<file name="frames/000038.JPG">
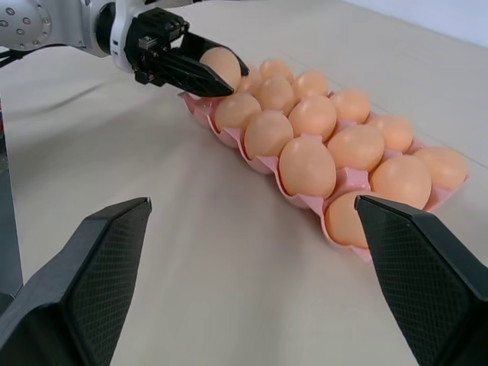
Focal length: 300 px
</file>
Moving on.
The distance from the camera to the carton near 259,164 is 0.241 meters.
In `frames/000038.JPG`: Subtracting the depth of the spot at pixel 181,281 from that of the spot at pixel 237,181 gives 0.070 meters.
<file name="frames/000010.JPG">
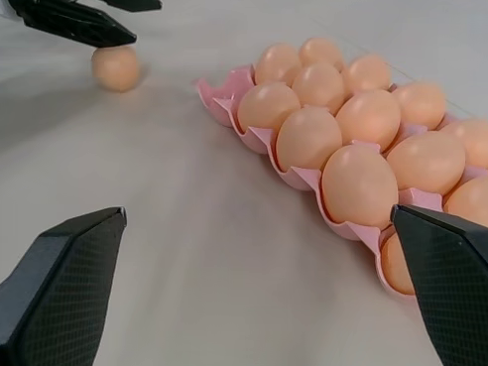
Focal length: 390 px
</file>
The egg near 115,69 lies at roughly 0.327 meters from the camera.
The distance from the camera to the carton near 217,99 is 0.291 meters.
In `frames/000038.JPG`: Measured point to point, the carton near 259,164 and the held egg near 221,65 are 0.096 meters apart.
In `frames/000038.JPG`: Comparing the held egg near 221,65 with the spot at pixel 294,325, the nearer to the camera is the spot at pixel 294,325.
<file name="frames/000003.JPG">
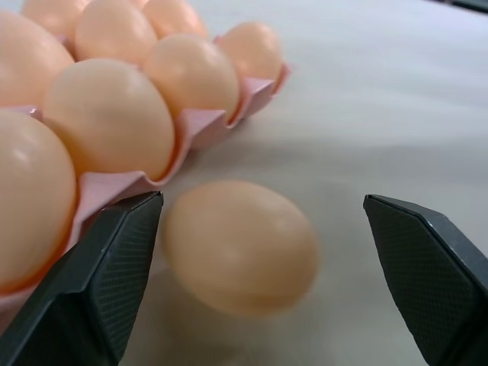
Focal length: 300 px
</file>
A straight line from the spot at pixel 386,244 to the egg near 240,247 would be 0.043 meters long.
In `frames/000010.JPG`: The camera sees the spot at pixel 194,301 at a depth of 0.205 meters.
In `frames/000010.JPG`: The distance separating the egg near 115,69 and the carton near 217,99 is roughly 0.101 meters.
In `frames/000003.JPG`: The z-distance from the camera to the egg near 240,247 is 0.079 meters.
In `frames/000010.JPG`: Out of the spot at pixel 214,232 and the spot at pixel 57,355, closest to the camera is the spot at pixel 57,355.
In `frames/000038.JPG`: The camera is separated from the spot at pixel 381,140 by 0.227 meters.
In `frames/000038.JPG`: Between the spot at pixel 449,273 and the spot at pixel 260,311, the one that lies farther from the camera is the spot at pixel 260,311.
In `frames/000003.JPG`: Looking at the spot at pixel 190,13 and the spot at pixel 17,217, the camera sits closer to the spot at pixel 17,217.
